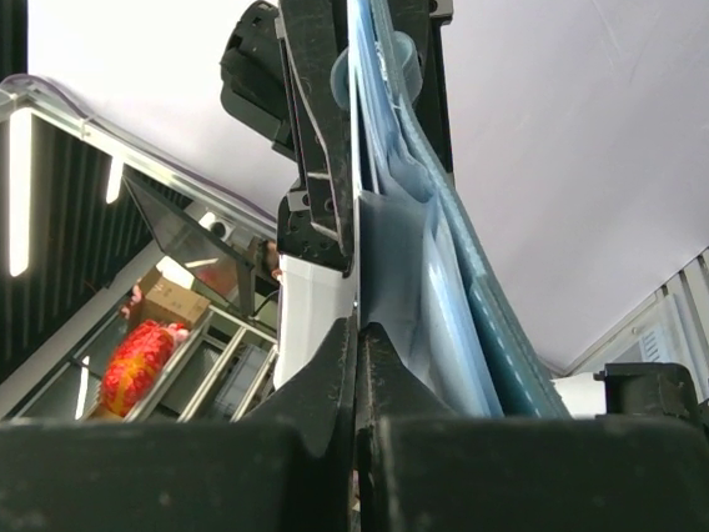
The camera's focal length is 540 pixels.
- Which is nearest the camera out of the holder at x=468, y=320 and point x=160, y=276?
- the holder at x=468, y=320
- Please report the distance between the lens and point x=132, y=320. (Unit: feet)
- 13.6ft
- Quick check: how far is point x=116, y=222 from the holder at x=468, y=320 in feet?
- 14.6ft
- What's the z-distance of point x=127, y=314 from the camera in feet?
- 13.7ft
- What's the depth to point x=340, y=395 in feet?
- 0.3ft
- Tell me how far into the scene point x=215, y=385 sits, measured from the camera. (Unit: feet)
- 13.6ft
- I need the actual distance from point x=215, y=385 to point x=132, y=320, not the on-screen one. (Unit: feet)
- 2.6ft
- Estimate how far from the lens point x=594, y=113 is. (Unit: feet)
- 2.0ft
